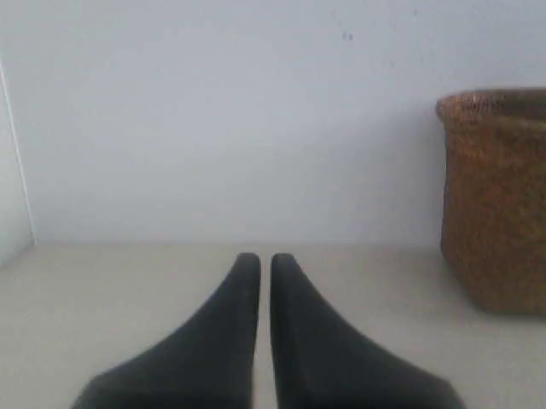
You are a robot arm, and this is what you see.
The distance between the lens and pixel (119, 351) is 18.2 inches.
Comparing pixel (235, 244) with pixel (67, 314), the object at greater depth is pixel (235, 244).
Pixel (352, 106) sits 25.5 inches from the camera.
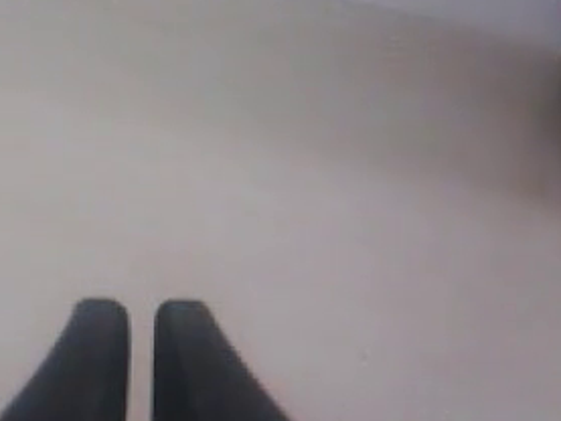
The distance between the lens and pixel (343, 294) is 17.0 inches.
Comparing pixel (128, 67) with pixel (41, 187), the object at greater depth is pixel (128, 67).
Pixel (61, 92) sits 19.9 inches from the camera.
